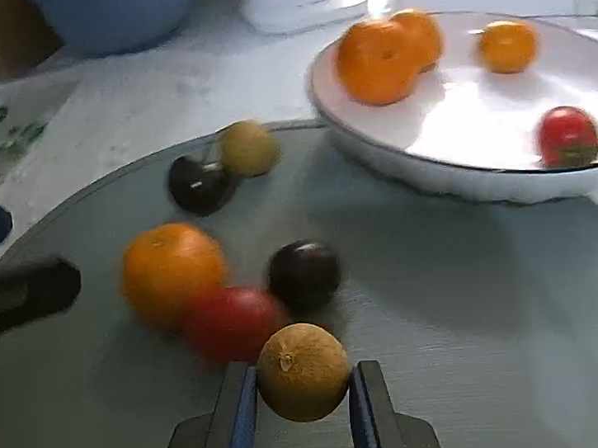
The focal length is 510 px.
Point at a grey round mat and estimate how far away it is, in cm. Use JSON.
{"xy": [513, 363], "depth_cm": 15.0}
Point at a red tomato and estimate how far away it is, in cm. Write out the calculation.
Pixel: (236, 323)
Edge pixels: (203, 357), (262, 290)
Size in the image = sqrt((262 - 203)^2 + (357 - 290)^2) = 89 px
True size ≈ 2.8 cm
Depth = focal length * true size / size in the image = 510 * 2.8 / 89 = 16.0 cm
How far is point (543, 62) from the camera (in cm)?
26.2
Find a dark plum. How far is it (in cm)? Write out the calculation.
Pixel: (304, 275)
Edge pixels: (280, 248), (331, 304)
Size in the image = sqrt((331 - 280)^2 + (304 - 248)^2) = 76 px
True size ≈ 2.5 cm
Depth = focal length * true size / size in the image = 510 * 2.5 / 76 = 16.8 cm
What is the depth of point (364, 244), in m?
0.197
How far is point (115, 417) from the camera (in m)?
0.160
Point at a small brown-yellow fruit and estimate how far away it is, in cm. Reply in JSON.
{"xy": [302, 371], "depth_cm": 11.5}
